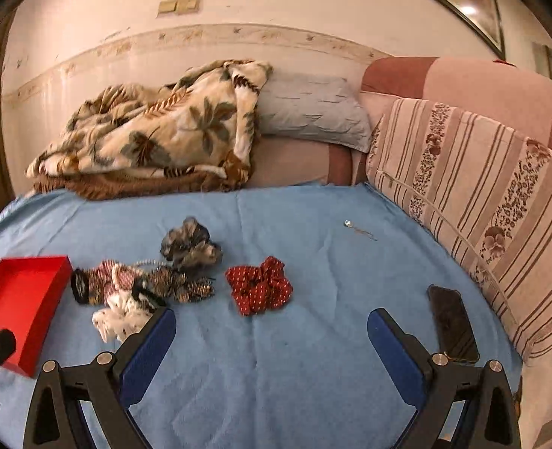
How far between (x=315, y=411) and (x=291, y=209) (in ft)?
1.455

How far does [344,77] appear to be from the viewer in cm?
83.8

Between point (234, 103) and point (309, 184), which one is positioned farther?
point (309, 184)

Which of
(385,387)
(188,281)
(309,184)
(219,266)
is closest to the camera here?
(385,387)

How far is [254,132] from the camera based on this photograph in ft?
1.898

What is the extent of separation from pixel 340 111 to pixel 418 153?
28.0cm

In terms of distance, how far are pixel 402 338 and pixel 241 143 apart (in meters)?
0.587

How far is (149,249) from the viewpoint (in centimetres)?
38.9

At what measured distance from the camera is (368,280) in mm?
364

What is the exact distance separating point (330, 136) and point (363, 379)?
2.101 ft

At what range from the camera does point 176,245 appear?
0.346 metres

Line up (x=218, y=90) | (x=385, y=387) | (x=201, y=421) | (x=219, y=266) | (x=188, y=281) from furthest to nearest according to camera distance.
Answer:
(x=218, y=90) → (x=219, y=266) → (x=188, y=281) → (x=385, y=387) → (x=201, y=421)

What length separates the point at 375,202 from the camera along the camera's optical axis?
0.651 m

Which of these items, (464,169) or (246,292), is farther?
(464,169)

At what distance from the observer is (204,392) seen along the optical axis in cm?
18.9

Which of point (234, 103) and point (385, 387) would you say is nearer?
point (385, 387)

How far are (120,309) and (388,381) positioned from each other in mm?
357

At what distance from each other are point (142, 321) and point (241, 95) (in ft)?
1.853

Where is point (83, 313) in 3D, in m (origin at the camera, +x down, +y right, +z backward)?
(0.128, -0.291, -0.238)

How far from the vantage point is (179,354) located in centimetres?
22.5

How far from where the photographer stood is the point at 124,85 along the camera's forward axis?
0.627m

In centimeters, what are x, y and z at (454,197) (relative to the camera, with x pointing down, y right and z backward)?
(-6.8, 39.1, -39.5)

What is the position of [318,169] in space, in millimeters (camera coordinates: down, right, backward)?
(-177, 136, -721)
